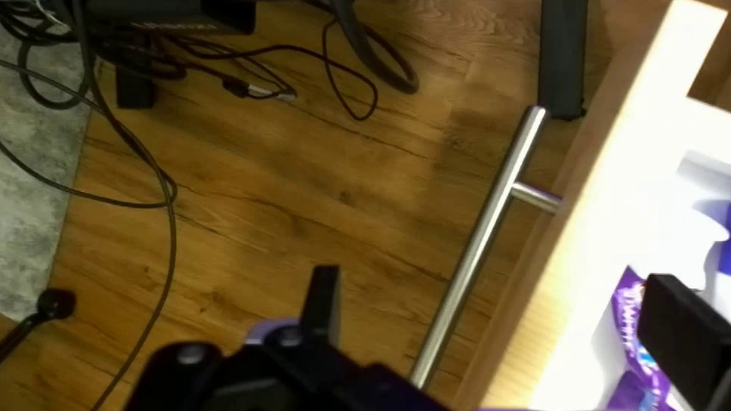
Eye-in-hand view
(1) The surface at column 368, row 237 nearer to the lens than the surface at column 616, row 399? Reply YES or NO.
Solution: NO.
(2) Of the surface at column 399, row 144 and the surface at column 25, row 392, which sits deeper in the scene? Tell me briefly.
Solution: Looks like the surface at column 25, row 392.
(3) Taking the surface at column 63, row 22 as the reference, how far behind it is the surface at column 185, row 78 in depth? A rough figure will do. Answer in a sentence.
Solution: My estimate is 30 inches.
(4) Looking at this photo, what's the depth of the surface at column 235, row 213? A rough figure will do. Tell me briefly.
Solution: Depth: 44 inches.
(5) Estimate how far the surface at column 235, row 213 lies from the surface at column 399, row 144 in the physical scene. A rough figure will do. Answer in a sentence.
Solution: The distance is about 14 inches.
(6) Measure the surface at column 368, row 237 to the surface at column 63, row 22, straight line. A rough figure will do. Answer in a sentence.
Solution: They're about 30 inches apart.
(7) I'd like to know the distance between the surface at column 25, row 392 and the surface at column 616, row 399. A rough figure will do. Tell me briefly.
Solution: Best guess: 55 inches.
